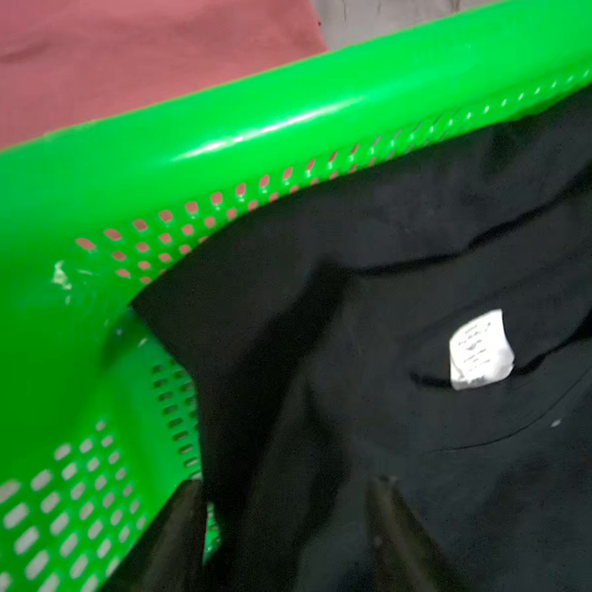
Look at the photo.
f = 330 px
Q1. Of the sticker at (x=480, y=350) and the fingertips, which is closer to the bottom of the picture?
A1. the fingertips

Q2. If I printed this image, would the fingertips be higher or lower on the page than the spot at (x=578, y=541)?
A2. higher

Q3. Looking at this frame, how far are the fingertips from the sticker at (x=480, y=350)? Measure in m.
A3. 0.091 meters

